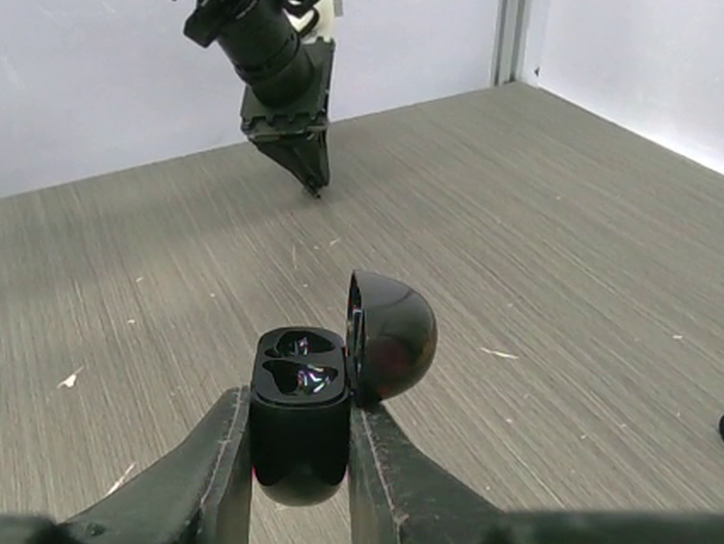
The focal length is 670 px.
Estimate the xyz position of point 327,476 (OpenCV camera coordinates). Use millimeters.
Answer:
(-7, 42, 134)

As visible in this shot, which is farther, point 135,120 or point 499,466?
point 135,120

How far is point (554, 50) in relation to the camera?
871mm

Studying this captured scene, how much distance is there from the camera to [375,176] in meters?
0.68

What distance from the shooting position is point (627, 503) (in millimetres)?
354

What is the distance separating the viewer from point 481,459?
379 mm

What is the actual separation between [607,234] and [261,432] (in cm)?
50.7

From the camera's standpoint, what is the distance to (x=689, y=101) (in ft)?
2.35

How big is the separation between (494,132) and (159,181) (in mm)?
367

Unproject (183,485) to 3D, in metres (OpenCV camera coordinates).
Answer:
(-0.024, 0.029, 0.087)

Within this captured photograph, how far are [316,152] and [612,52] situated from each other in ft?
1.31

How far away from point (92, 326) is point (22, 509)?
0.17 m

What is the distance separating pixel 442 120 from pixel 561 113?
13.8cm

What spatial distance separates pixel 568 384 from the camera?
16.89 inches

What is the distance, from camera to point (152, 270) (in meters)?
0.55

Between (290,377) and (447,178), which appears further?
(447,178)

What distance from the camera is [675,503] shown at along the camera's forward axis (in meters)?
0.35

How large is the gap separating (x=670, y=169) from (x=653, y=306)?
0.24 meters

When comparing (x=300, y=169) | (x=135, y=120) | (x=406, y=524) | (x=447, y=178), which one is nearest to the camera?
(x=406, y=524)

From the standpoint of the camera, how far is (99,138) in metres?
0.74

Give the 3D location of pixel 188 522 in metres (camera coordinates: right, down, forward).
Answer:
(-0.020, 0.029, 0.073)

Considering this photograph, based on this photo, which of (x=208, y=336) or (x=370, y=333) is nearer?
(x=370, y=333)

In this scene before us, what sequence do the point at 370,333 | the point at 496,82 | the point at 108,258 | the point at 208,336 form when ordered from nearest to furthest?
the point at 370,333
the point at 208,336
the point at 108,258
the point at 496,82
